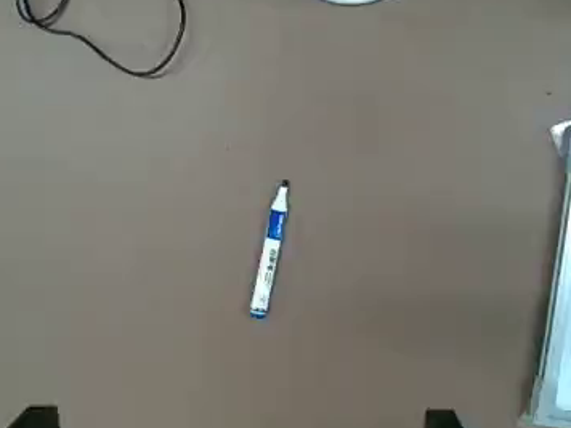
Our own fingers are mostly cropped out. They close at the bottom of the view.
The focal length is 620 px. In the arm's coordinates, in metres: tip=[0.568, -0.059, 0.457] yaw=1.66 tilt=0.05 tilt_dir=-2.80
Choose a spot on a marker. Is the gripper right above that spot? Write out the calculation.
Marker: pixel (278, 212)
Going straight down, the gripper lands at: (283, 230)
Offset right in the picture ≈ -0.004 m
Offset up in the picture ≈ 0.018 m
Picture right, in the arm's axes = (cos(yaw), sin(yaw)) = (cos(1.66), sin(1.66)) = (-0.089, 0.996)
Picture up, in the arm's axes = (-sin(yaw), cos(yaw)) = (-0.996, -0.089)
Move = offset right * picture right + offset up * picture up = -0.004 * (-0.089, 0.996) + 0.018 * (-0.996, -0.089) = (-0.018, -0.006) m
Goal = tip + move = (0.568, -0.059) + (-0.018, -0.006) = (0.550, -0.065) m
Length of the move = sqrt((-0.018)^2 + (-0.006)^2) = 0.019 m
Lined up (within 0.02 m)? 0.019 < 0.02, so yes
